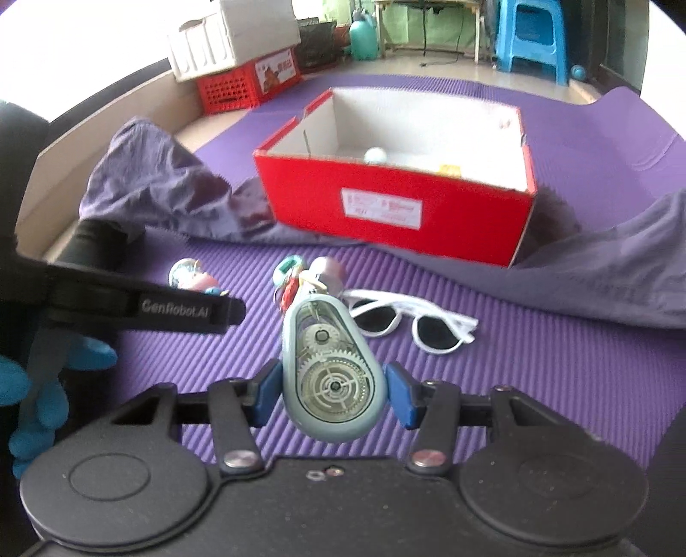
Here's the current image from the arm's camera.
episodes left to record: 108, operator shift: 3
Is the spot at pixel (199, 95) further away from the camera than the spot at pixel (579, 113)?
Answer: yes
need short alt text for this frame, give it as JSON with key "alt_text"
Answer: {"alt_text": "Wrist camera view of a black gripper above a ridged purple mat, with white sunglasses and an open red box ahead"}
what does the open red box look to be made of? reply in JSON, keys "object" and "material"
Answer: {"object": "open red box", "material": "cardboard"}
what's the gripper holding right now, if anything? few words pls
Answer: a pale teardrop-shaped correction tape dispenser
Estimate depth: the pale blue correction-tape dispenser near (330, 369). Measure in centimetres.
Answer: 13.4
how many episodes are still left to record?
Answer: There are 108 episodes left to record.
